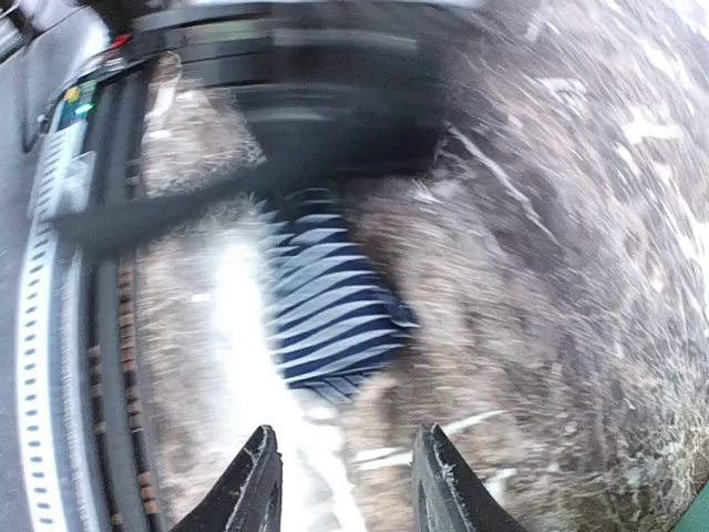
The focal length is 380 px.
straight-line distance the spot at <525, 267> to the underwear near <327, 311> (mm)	107
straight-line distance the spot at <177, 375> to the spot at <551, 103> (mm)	299
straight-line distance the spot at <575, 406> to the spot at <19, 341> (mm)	363
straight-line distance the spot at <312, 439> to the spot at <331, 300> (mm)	69
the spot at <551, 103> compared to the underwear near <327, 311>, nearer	underwear near <327, 311>
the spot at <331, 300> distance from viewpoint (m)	0.17
